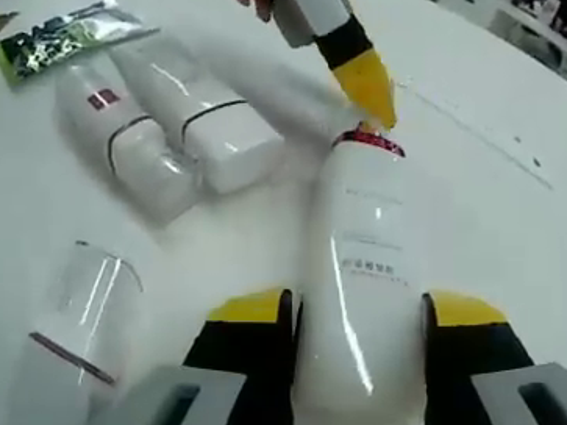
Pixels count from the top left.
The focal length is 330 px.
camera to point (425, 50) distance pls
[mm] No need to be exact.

370 mm, roughly.

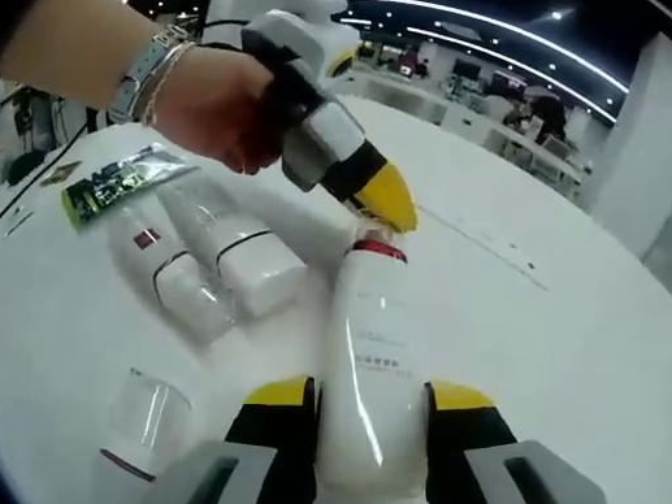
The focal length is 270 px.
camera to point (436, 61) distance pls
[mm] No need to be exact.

4043 mm, roughly.

